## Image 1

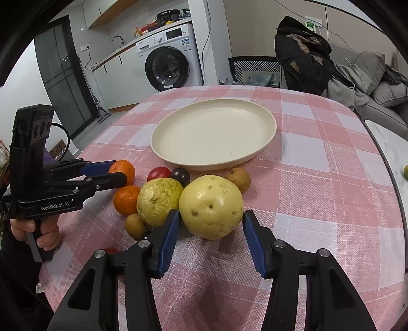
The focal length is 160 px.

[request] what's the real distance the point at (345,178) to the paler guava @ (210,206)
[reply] About 189 millimeters
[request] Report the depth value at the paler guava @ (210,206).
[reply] About 105 millimeters
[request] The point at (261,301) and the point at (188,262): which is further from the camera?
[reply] The point at (188,262)
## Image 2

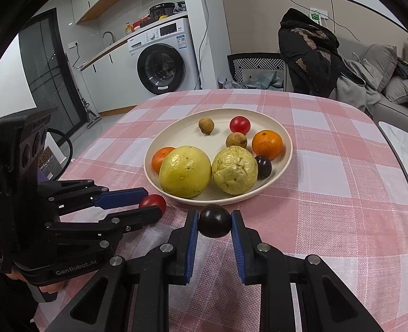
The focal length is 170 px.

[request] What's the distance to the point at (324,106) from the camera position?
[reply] About 303 millimeters
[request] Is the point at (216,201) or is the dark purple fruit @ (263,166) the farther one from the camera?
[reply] The dark purple fruit @ (263,166)
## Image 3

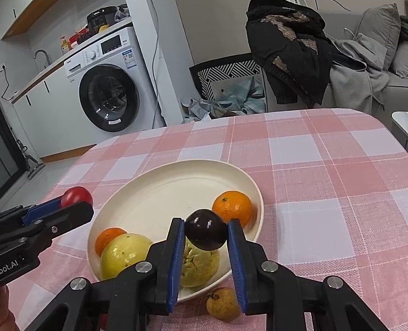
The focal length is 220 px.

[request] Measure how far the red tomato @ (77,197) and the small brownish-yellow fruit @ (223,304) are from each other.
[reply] About 144 millimeters
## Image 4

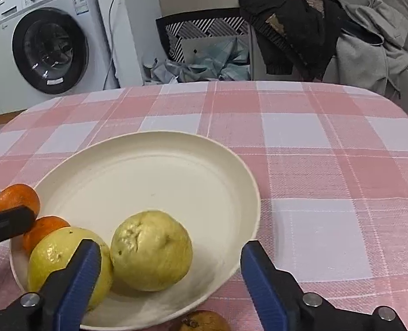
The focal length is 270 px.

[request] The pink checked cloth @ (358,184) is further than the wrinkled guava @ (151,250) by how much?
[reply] About 89 millimeters
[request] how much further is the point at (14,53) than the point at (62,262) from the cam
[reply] About 986 millimeters
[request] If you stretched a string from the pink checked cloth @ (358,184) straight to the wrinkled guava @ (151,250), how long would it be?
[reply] About 193 millimeters
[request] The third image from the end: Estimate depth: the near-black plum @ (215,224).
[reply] About 109 millimeters
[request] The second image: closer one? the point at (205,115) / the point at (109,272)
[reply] The point at (109,272)
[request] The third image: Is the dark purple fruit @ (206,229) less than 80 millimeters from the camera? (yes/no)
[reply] No
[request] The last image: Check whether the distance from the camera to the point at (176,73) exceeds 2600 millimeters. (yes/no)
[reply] No
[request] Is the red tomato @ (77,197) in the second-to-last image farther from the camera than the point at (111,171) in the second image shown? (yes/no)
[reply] No
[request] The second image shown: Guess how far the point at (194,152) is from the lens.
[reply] About 163 millimeters
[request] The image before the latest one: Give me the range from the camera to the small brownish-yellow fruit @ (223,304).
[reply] About 129 millimeters
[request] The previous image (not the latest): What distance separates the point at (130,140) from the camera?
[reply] About 504 millimeters
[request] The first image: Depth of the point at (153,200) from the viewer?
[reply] About 125 millimeters
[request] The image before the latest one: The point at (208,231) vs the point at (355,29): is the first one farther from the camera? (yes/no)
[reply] No
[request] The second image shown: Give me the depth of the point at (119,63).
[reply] About 1392 millimeters
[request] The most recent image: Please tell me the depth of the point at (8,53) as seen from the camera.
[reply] About 1224 millimeters
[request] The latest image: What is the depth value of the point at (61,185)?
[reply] About 236 millimeters
